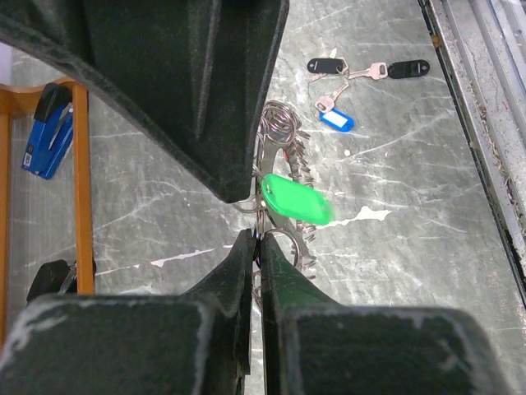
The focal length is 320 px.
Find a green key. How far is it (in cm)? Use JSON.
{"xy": [294, 201], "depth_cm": 14.5}
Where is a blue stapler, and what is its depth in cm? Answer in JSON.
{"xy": [52, 132], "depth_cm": 51.2}
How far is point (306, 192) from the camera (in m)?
0.150
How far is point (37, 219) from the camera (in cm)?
53.3
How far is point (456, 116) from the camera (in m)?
0.378
